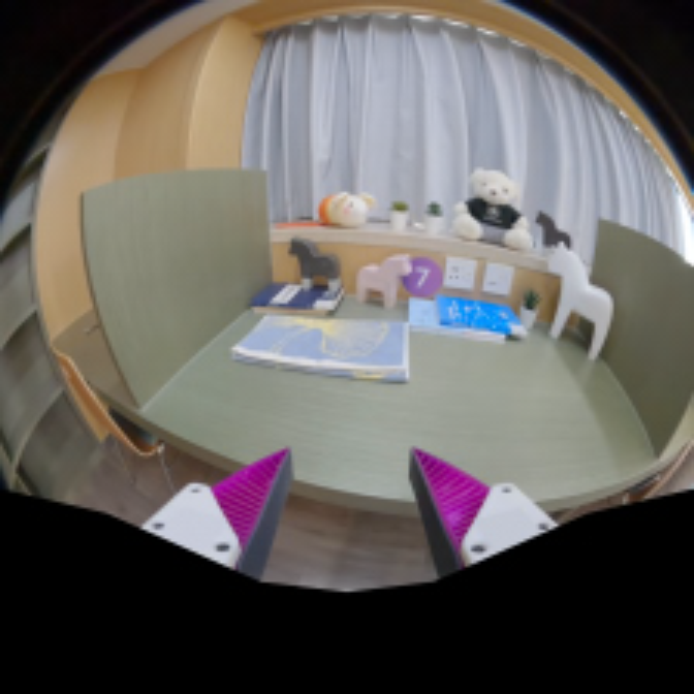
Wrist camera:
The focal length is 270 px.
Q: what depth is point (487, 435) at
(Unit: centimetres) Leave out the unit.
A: 35.2
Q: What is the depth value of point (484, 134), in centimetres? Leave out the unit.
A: 78.5
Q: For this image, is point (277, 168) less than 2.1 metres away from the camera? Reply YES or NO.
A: YES
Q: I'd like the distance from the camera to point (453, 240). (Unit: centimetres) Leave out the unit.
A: 67.1
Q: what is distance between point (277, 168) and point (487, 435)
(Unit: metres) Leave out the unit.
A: 1.313
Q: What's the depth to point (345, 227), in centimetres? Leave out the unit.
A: 77.8
